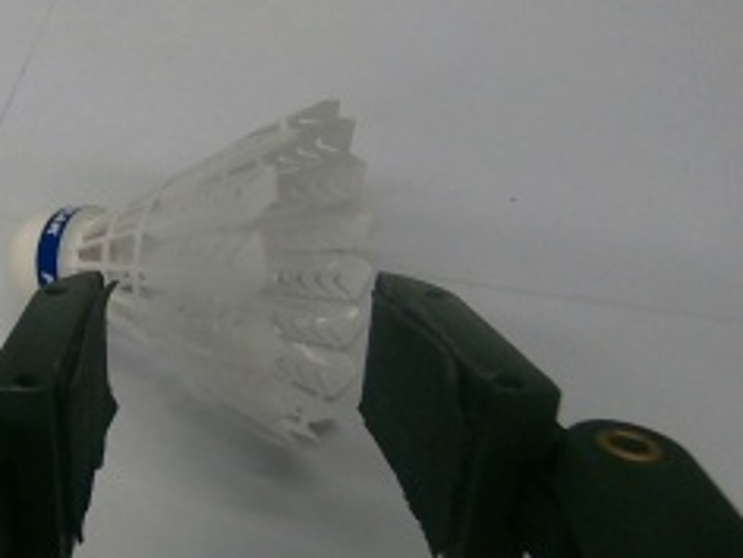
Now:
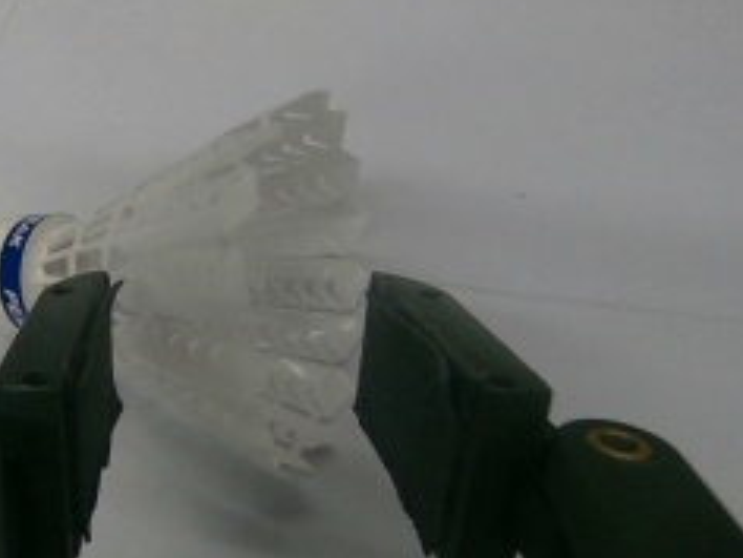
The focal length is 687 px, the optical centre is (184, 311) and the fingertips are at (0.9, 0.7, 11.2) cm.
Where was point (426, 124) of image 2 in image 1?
[428, 132]
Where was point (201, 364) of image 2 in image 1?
[218, 344]
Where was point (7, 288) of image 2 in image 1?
[45, 272]
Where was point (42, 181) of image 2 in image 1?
[73, 177]
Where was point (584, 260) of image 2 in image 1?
[573, 260]
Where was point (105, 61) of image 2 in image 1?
[133, 67]
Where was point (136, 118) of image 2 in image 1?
[162, 120]
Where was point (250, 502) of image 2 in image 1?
[260, 469]
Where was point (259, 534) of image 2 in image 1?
[269, 499]
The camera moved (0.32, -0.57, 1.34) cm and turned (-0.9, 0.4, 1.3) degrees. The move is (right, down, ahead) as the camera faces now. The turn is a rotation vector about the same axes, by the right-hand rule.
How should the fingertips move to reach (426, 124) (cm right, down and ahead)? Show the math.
Match in image 1: (428, 132)
Lens distortion: small
Without the rotation = (428, 132) rotated by (0.9, -0.4, -1.3) degrees = (419, 115)
Shift in y = 115 - 124 = -9 px, too small to triangulate
Estimated depth: about 16.0 cm
Right of the camera = (x - centre x) * depth / focal length = (426 - 184) * 16.0 / 687 = 5.6 cm
Down from the camera = (y - centre y) * depth / focal length = (124 - 311) * 16.0 / 687 = -4.4 cm
Offset = (right, down, depth) - fingertips = (5.6, -4.4, 16.0) - (0.9, 0.7, 11.2) = (4.7, -5.1, 4.8) cm
Between the fingers? no
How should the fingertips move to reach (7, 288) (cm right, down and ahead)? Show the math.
Match in image 1: (45, 272)
Lens distortion: small
Without the rotation = (45, 272) rotated by (0.9, -0.4, -1.3) degrees = (39, 264)
Shift in x = 39 - 7 = 32 px
Pixels from centre = 39 - 184 = -145 px
Depth = (focal length * move right - pixels from centre * move ahead) / shift = (687 * 0.32 - (-145) * 1.34) / 32 = (219.84 - (-194.3)) / 32 = 414.14 / 32 = 12.9 cm
Right of the camera = (x - centre x) * depth / focal length = (7 - 184) * 12.9 / 687 = -3.3 cm
Down from the camera = (y - centre y) * depth / focal length = (288 - 311) * 12.9 / 687 = -0.4 cm
Offset = (right, down, depth) - fingertips = (-3.3, -0.4, 12.9) - (0.9, 0.7, 11.2) = (-4.2, -1.1, 1.7) cm
Between the fingers? no
